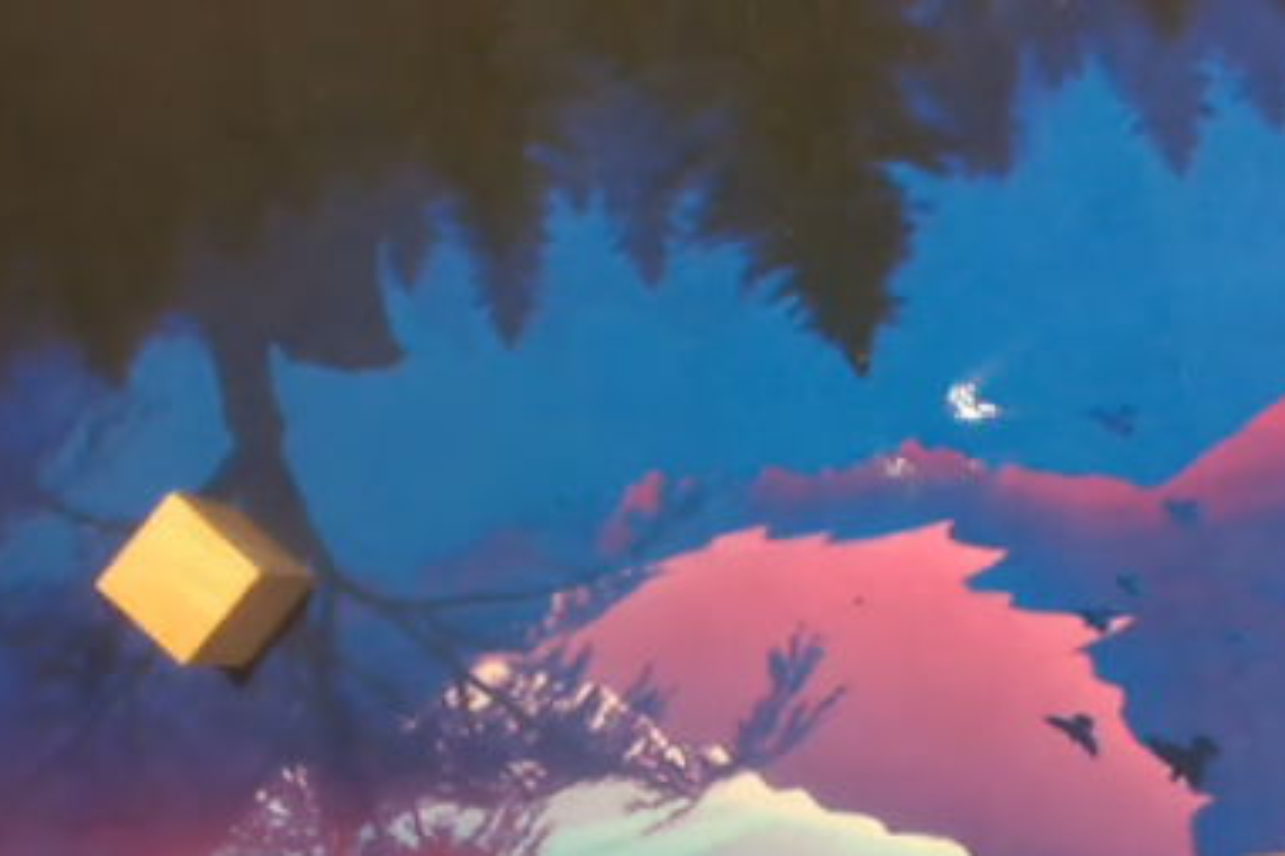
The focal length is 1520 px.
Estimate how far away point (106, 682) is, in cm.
39.9
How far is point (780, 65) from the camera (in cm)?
38.2
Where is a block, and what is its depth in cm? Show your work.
Pixel: (204, 581)
Endpoints: (138, 529), (270, 639)
Size in pixels = √((270 − 138)² + (639 − 529)²) = 172 px
True size ≈ 4.1 cm
Depth = focal length × true size ÷ size in pixels = 1520 × 4.1 ÷ 172 = 36.2 cm
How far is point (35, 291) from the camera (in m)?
0.407
